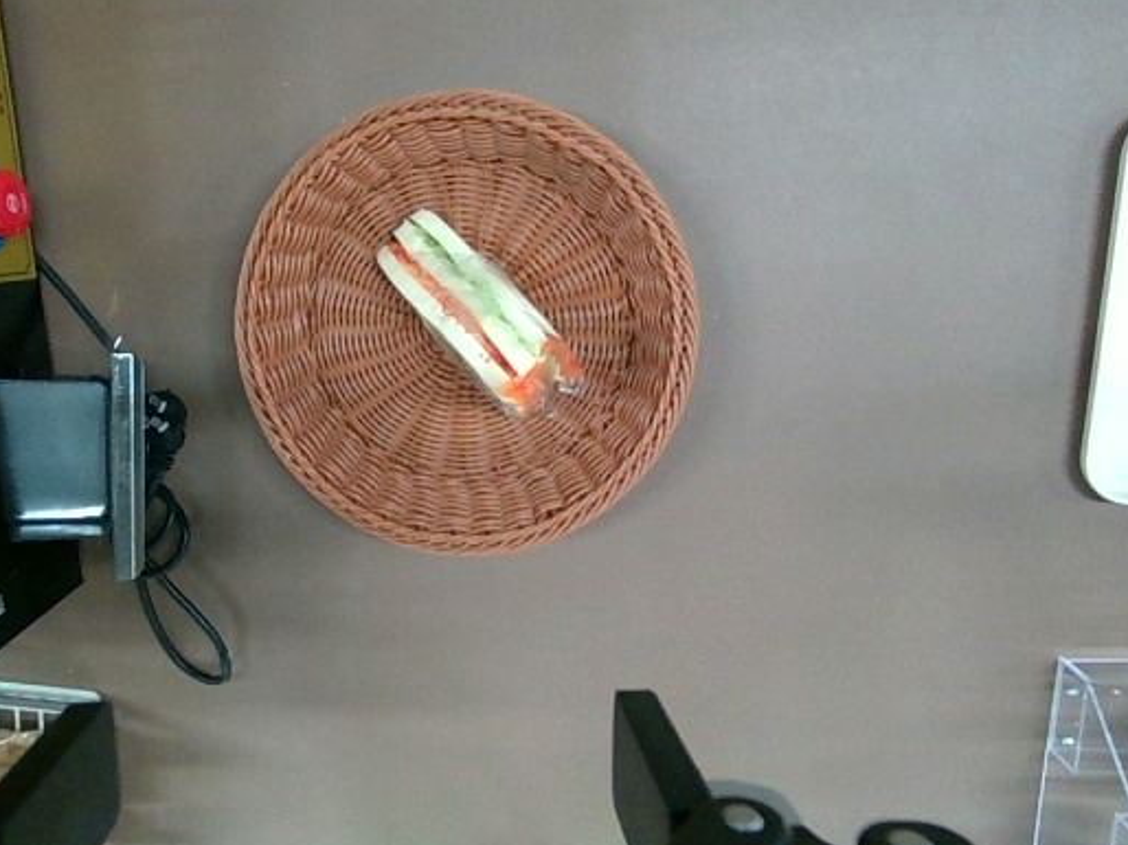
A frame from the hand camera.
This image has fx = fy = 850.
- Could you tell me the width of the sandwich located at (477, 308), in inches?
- 2.1 in
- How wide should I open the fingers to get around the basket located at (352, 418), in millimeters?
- 290 mm
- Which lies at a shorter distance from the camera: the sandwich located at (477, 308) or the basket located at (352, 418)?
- the sandwich
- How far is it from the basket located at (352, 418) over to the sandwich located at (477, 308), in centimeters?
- 15.4 cm
